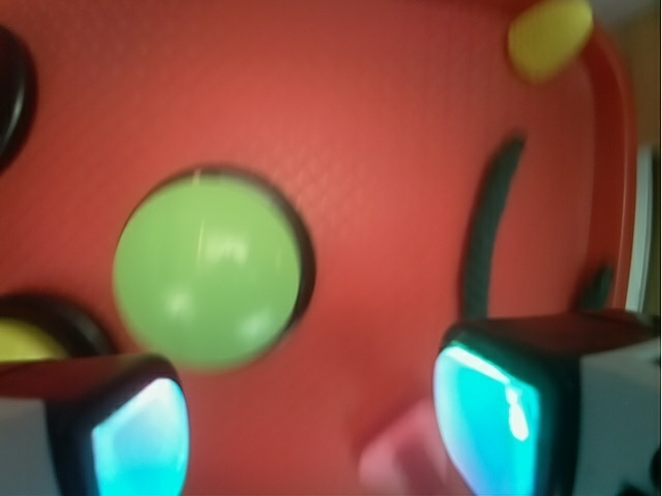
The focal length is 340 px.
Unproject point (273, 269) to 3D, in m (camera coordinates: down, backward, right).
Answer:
(0.006, -0.131, -0.016)

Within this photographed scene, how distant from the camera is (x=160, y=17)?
154 mm

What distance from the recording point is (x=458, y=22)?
0.164 metres

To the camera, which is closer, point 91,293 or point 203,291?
point 203,291

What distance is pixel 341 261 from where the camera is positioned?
0.542ft

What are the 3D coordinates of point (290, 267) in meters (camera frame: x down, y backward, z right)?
(0.005, -0.132, -0.009)

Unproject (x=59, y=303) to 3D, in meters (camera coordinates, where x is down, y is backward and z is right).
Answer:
(0.023, -0.152, -0.119)

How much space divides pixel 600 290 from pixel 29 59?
12.39 inches

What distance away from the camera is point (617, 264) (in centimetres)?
17.1

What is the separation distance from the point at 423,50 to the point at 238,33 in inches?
3.57

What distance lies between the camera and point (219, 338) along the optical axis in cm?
13.1

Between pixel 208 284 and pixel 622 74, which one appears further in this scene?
pixel 622 74

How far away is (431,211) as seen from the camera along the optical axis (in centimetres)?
16.7

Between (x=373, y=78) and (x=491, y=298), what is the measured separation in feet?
0.410

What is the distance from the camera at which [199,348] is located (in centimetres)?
13.0

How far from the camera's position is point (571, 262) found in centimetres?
17.5

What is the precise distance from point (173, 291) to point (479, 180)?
0.151 m

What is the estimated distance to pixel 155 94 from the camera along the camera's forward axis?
156 mm

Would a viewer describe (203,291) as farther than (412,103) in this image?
No

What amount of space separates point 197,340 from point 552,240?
181mm

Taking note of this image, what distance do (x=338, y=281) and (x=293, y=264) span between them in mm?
40
